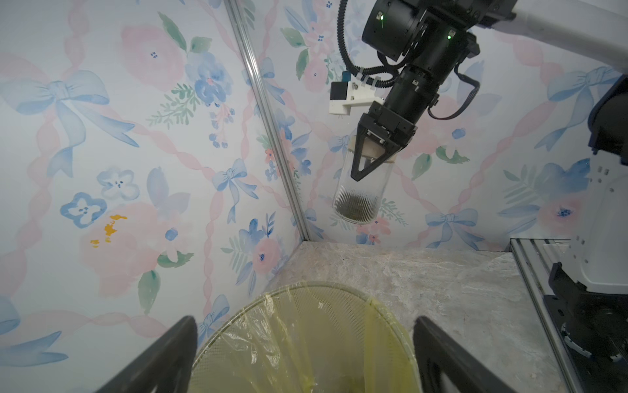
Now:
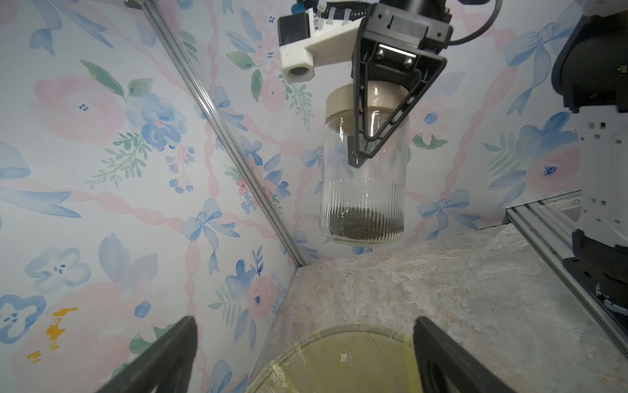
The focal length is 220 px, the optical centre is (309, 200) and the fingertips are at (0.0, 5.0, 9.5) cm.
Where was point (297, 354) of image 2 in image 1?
[285, 293]
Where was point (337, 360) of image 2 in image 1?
[315, 305]
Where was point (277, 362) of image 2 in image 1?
[270, 294]
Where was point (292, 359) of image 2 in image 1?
[282, 295]
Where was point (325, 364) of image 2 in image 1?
[305, 306]
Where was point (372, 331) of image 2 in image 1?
[346, 290]
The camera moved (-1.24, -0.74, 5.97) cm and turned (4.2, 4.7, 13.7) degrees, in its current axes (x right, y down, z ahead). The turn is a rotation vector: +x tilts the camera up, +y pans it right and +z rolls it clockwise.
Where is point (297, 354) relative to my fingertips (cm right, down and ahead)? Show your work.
Match in image 1: (285, 293)
Lens distortion: small
Corrected for the turn = (285, 293) rotated by (-4.2, -4.7, -13.7) degrees = (291, 319)
Parallax in y = 319 - 354 = -35 px
Pixels from centre = 319 - 200 = 119 px
Depth = (focal length * move down - pixels from centre * move ahead) / parallax = (220 * (-0.74) - 119 * 5.97) / (-35) = (-162.8 - 710.43) / (-35) = -873.23 / (-35) = 24.9 cm
Right of the camera: about -1.4 cm
Down from the camera: about 16.3 cm
Offset = (right, down, depth) - fingertips = (-1.4, 16.3, 24.9) - (0.0, 5.0, 9.5) = (-1.4, 11.3, 15.4) cm
Between the fingers? no
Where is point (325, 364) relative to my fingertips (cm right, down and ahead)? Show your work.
Match in image 1: (305, 306)
Lens distortion: small
Corrected for the turn = (305, 306) rotated by (-4.2, -4.7, -13.7) degrees = (315, 327)
Parallax in y = 327 - 364 = -37 px
Pixels from centre = 327 - 200 = 127 px
Depth = (focal length * move down - pixels from centre * move ahead) / parallax = (220 * (-0.74) - 127 * 5.97) / (-37) = (-162.8 - 758.19) / (-37) = -920.99 / (-37) = 24.9 cm
Right of the camera: about 1.9 cm
Down from the camera: about 17.5 cm
Offset = (right, down, depth) - fingertips = (1.9, 17.5, 24.9) - (0.0, 5.0, 9.5) = (1.9, 12.5, 15.4) cm
Between the fingers? no
